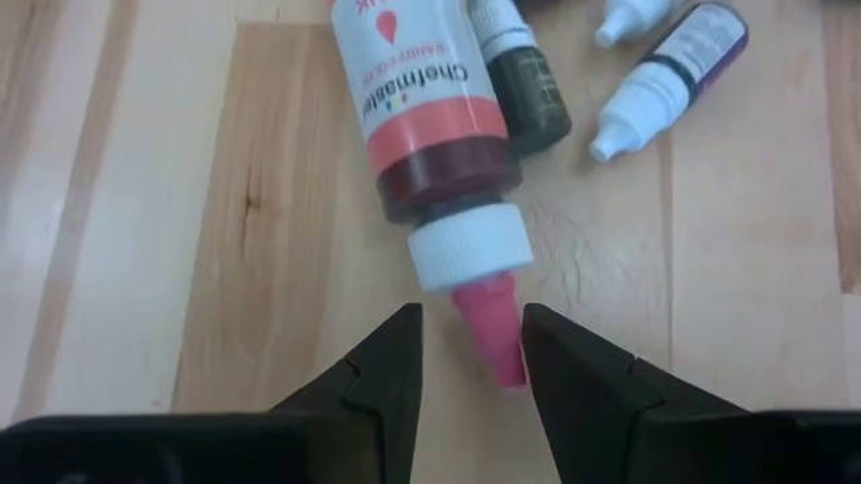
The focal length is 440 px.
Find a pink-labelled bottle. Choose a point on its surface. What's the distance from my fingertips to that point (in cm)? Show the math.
Where the fingertips would meet: at (473, 318), depth ~ 10.9 cm
Pink-labelled bottle: at (432, 123), depth ~ 9.2 cm
Ahead = object depth - fingertip depth = 9.2 - 10.9 = -1.7 cm
Right of the fingertips ~ -1.0 cm
Down from the fingertips ~ -4.4 cm
Total distance = sqrt(ahead**2 + right**2 + down**2) = sqrt((-1.7)**2 + (-1.0)**2 + (-4.4)**2) = 4.8 cm
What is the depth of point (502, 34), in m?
0.11
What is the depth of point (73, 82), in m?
0.14
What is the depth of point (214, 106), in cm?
13.3
